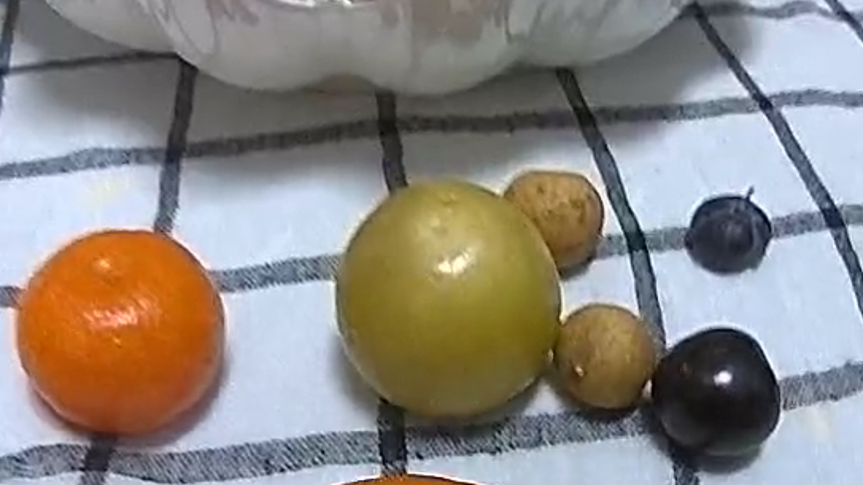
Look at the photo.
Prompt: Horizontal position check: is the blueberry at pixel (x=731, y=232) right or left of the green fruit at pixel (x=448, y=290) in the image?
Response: right

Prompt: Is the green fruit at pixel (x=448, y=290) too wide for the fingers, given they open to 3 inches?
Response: nope

